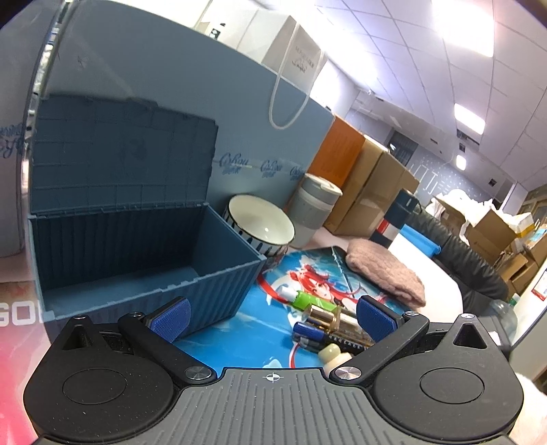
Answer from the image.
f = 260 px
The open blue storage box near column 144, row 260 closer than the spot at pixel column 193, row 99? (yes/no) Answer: no
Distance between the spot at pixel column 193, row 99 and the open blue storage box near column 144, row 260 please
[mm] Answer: roughly 187 millimeters
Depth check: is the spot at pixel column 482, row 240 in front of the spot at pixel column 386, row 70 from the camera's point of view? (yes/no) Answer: yes
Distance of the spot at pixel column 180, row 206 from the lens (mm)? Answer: roughly 267 millimeters
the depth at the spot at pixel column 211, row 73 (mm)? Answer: roughly 221 millimeters
